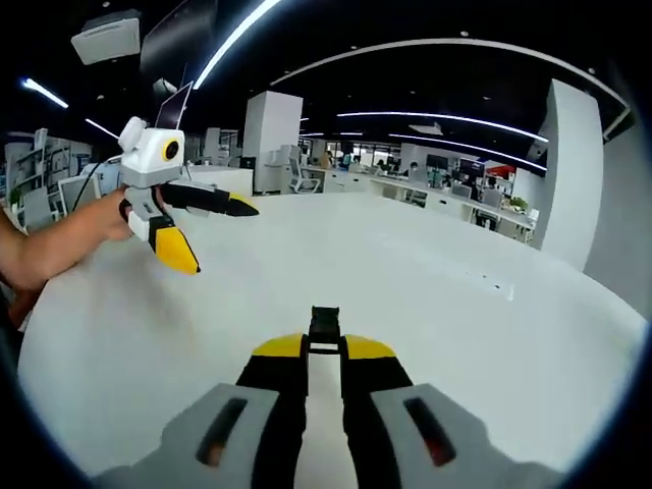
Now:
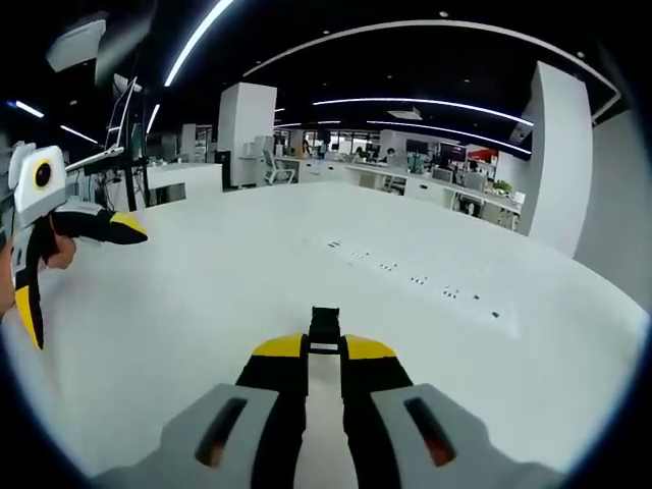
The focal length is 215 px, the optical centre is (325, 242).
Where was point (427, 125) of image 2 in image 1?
[447, 140]
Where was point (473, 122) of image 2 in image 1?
[492, 139]
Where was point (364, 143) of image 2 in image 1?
[385, 156]
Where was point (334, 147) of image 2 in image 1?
[356, 158]
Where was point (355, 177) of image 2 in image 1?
[378, 190]
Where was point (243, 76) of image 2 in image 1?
[271, 85]
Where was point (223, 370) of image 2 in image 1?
[342, 300]
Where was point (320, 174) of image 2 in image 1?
[344, 185]
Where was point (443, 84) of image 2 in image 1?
[464, 100]
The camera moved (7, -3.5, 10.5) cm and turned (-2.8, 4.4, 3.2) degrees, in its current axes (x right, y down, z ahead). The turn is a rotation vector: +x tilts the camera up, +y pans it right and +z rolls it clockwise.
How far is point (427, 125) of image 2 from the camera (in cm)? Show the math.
Same point in image 1: (447, 140)
Lens distortion: too large to triangulate
Depth ≈ 446.1 cm
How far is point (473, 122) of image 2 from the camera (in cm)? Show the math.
Same point in image 1: (492, 139)
Lens distortion: too large to triangulate
Depth ≈ 384.2 cm
